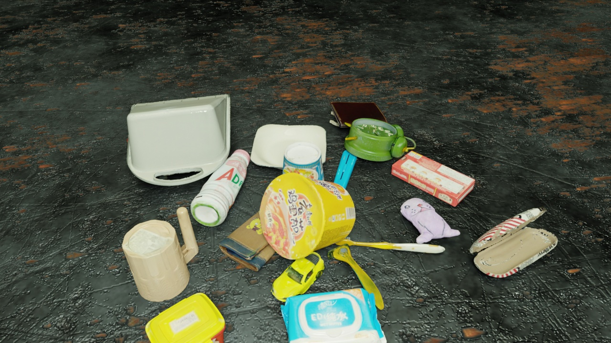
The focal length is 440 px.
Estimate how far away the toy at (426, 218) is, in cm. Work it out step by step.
Edges: (407, 199), (449, 237)
Real span ≈ 10.2 cm
Span in pixels = √((449 − 407)² + (237 − 199)²) = 57 px
Distance from the camera = focal length × real span ÷ span in pixels = 440 × 10.2 ÷ 57 = 78.7 cm
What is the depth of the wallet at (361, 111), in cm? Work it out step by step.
Edges: (330, 120), (386, 119)
Real span ≈ 13.5 cm
Span in pixels = √((386 − 330)² + (120 − 119)²) = 56 px
Distance from the camera = focal length × real span ÷ span in pixels = 440 × 13.5 ÷ 56 = 106.1 cm
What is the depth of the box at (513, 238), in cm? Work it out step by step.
Edges: (469, 251), (545, 210)
Real span ≈ 14.5 cm
Span in pixels = √((545 − 469)² + (251 − 210)²) = 86 px
Distance from the camera = focal length × real span ÷ span in pixels = 440 × 14.5 ÷ 86 = 74.2 cm
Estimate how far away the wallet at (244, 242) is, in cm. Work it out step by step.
Edges: (220, 248), (259, 217)
Real span ≈ 8.9 cm
Span in pixels = √((259 − 220)² + (248 − 217)²) = 50 px
Distance from the camera = focal length × real span ÷ span in pixels = 440 × 8.9 ÷ 50 = 78.3 cm
